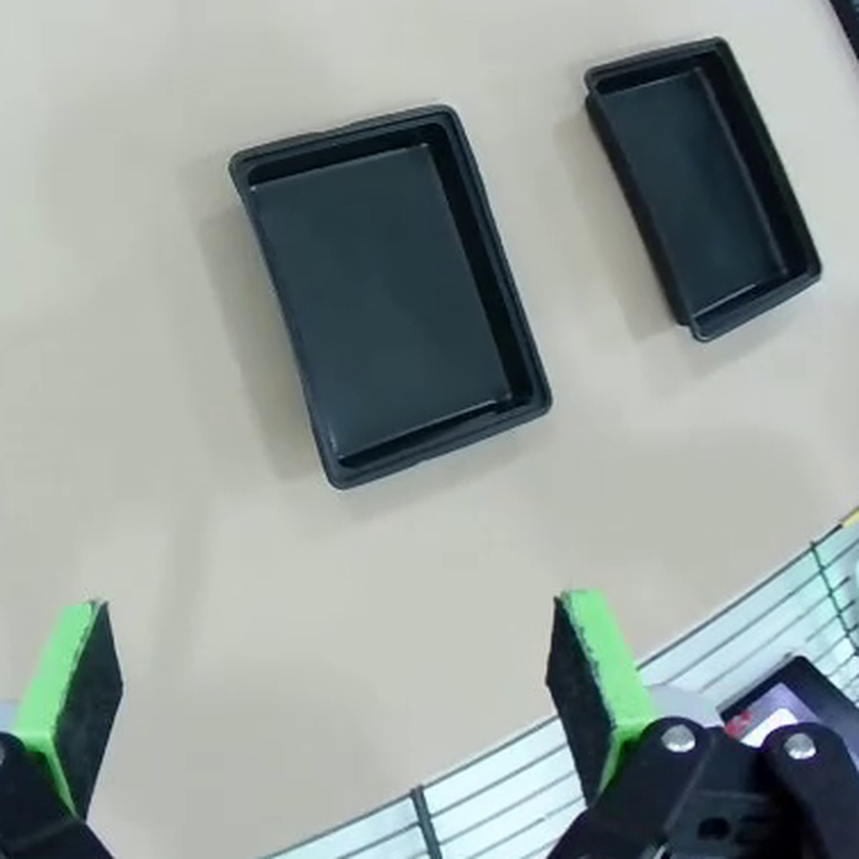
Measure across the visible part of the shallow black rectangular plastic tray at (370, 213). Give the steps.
True span ≈ 18.8 cm
Edge pixels: (342, 130), (443, 452)
Span in pixels = √((443 - 342)² + (452 - 130)²) = 337 px
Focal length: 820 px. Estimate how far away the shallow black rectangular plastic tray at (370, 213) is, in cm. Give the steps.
Distance = focal length · true span / span in pixels = 820 · 18.8 / 337 = 45.7 cm
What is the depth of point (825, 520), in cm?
53.9
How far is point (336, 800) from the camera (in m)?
0.447
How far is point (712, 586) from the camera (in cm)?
51.2
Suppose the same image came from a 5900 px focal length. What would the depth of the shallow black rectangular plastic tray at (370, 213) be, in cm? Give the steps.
Distance = focal length · true span / span in pixels = 5900 · 18.8 / 337 = 329.1 cm
